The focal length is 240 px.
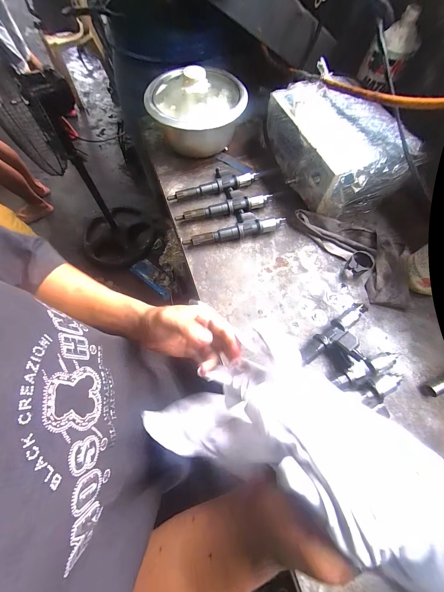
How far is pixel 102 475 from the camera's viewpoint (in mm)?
191

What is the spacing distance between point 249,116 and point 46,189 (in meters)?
1.807

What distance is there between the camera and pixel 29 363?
0.533ft

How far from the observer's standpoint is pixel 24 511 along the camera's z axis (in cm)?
13.0

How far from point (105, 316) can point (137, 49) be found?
97.9cm

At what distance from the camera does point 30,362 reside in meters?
0.164

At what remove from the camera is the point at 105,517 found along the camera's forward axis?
0.627ft

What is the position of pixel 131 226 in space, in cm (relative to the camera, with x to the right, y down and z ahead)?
(-59.7, -45.9, 156.4)

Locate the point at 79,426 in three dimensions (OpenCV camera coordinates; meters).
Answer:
(-0.113, 0.103, 0.187)

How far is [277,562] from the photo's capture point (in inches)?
5.82

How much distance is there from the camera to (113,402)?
0.768 feet

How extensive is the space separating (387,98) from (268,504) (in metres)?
0.588

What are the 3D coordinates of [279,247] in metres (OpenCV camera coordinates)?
(0.118, -0.100, 0.486)

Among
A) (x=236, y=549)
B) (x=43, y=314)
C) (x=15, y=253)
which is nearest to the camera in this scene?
(x=236, y=549)

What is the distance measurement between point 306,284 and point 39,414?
419mm

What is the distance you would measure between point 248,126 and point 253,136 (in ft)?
0.196

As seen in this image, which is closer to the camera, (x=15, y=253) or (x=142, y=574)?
(x=142, y=574)

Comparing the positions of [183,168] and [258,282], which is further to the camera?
[183,168]

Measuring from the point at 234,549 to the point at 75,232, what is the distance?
71.79 inches

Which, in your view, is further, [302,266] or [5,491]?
[302,266]

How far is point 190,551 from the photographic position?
19.4 centimetres

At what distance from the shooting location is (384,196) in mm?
511

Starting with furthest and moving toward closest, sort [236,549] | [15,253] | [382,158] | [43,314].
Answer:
[382,158], [15,253], [43,314], [236,549]
